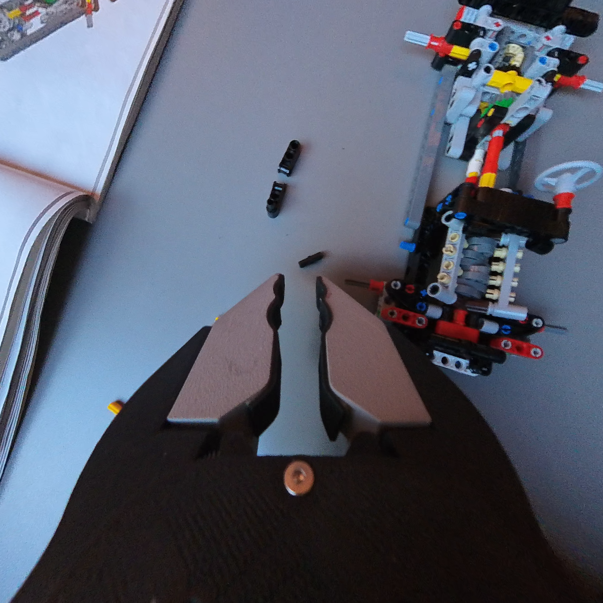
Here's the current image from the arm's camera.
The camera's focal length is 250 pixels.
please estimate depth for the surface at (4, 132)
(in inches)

approximately 7 in

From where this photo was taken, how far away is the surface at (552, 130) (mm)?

approximately 180 mm

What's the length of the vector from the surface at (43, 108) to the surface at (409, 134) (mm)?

approximately 250 mm

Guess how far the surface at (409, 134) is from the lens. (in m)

approximately 0.18 m

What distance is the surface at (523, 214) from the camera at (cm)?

approximately 12 cm

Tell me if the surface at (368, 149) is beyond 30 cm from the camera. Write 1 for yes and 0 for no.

0

